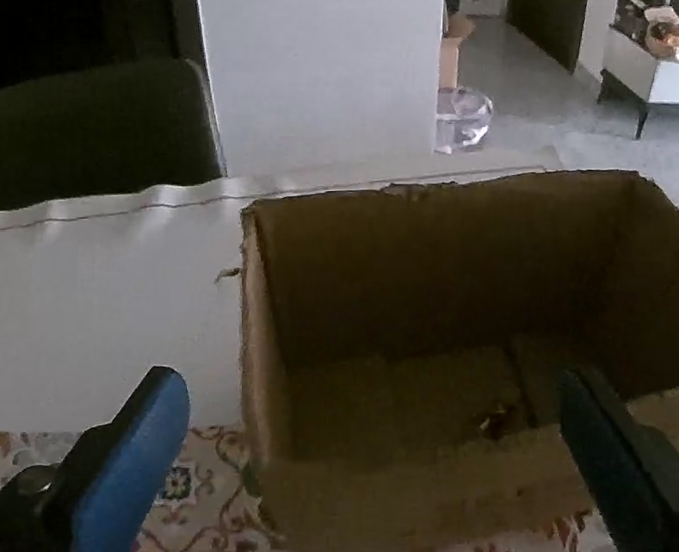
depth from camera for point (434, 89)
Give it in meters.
1.34
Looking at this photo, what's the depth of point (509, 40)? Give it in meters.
2.77
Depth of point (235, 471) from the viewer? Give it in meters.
0.32
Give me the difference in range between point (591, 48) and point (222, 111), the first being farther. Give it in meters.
0.90
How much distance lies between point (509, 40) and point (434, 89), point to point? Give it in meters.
1.84
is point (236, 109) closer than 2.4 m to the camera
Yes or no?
yes
